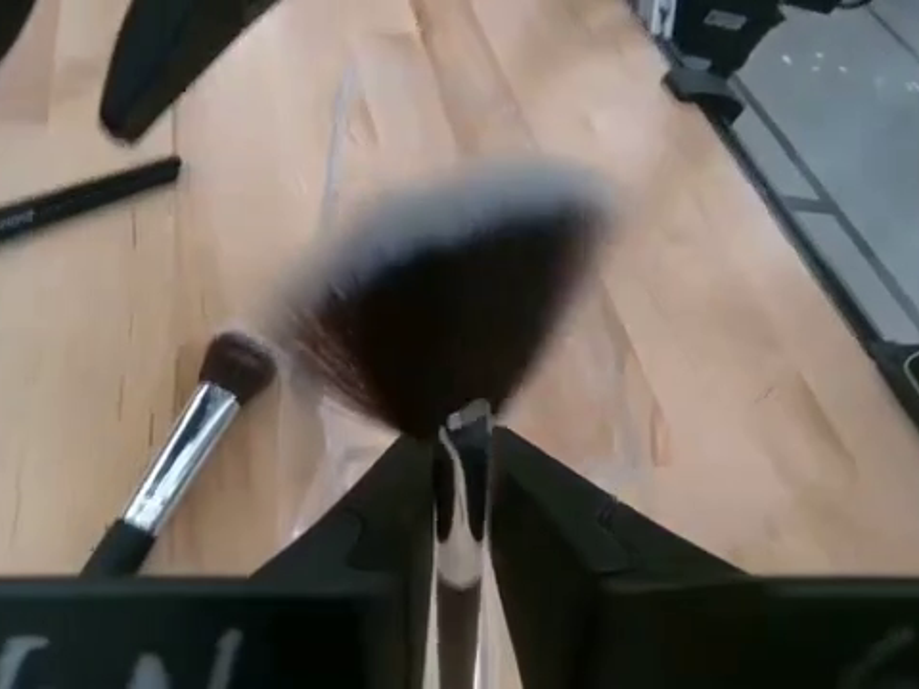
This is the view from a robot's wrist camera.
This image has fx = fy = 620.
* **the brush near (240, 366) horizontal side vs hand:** left
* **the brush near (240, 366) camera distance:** 19.7 cm
